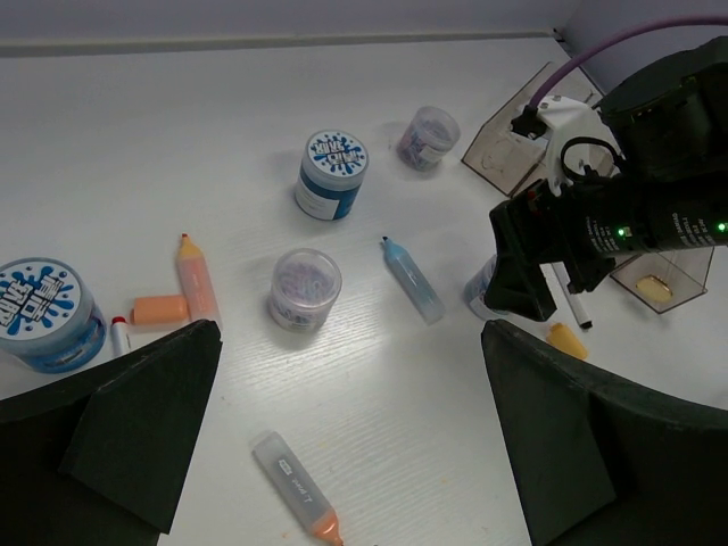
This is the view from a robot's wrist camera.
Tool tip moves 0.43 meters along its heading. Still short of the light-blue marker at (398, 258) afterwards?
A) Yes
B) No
B

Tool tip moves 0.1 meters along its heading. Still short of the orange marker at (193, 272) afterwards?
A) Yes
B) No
A

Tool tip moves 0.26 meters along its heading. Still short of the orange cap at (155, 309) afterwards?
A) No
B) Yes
A

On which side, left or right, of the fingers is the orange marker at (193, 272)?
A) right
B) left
B

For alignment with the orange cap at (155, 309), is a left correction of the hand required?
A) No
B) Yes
B

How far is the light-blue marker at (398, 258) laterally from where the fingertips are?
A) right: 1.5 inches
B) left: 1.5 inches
A

